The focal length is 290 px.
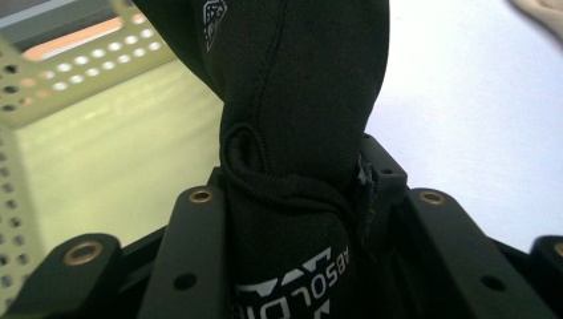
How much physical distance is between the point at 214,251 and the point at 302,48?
0.191 feet

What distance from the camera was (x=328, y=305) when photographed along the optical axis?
0.077 meters

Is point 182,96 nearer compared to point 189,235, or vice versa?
point 189,235

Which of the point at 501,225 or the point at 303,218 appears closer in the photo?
the point at 303,218

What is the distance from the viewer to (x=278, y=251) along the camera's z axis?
0.242 feet

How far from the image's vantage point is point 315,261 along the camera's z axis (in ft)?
0.248

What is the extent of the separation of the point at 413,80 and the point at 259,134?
0.254 m

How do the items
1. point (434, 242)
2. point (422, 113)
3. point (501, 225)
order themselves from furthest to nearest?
point (422, 113), point (501, 225), point (434, 242)

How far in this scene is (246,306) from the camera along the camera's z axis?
0.071m

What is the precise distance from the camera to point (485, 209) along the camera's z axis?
0.784ft

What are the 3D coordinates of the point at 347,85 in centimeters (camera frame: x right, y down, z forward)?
(2.0, -2.2, 8.6)

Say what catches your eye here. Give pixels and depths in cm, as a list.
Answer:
- basket (85, 73): 25.2 cm
- black glove (299, 100): 8.1 cm
- pale blue mat (465, 120): 26.7 cm

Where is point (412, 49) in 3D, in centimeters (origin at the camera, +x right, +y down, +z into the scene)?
(13.5, -11.3, 29.6)

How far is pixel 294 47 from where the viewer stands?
0.265ft

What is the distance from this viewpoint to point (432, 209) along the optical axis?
75 mm

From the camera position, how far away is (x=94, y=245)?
0.063 m

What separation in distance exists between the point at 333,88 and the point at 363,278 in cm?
5.8

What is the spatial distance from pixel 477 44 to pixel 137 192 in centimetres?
36.1
